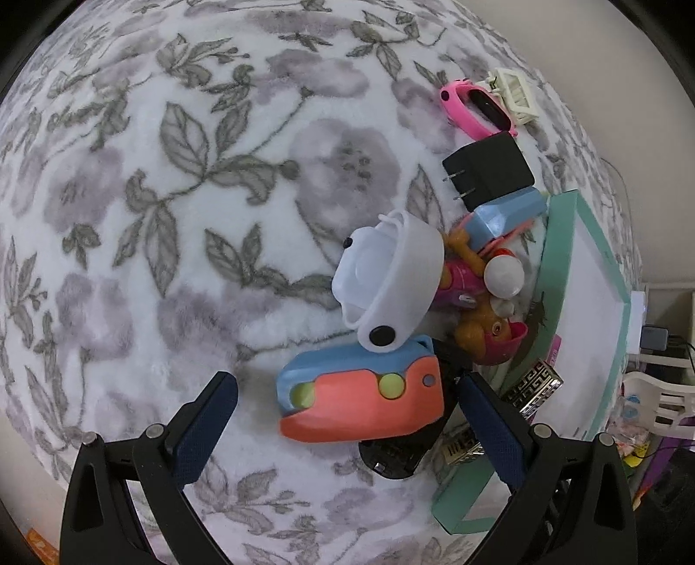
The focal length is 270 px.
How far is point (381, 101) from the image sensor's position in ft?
0.437

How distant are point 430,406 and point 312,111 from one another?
0.159 m

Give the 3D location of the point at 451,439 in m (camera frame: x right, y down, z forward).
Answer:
(0.069, 0.093, 0.150)

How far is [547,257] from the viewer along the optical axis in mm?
165

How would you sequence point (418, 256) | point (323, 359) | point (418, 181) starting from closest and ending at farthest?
point (418, 256), point (323, 359), point (418, 181)

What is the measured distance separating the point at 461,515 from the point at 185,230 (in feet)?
0.779

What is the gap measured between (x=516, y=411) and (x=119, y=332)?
178mm

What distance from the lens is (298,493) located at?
125 mm

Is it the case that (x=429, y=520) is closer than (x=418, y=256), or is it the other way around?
(x=418, y=256)

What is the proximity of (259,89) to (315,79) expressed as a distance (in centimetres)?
3.5

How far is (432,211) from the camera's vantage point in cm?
14.3

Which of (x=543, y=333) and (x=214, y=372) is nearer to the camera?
(x=214, y=372)

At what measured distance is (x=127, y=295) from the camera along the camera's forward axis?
9.9 centimetres

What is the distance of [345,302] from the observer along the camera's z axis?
12.0 cm

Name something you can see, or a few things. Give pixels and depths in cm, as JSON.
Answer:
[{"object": "white round case", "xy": [391, 282], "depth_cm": 8.9}, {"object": "black toy car", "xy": [398, 456], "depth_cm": 10.9}]

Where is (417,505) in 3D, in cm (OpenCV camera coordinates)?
(5.2, 15.1, 14.8)

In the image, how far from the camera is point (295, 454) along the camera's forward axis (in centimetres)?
12.4

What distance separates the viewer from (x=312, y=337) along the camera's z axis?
12.6 cm
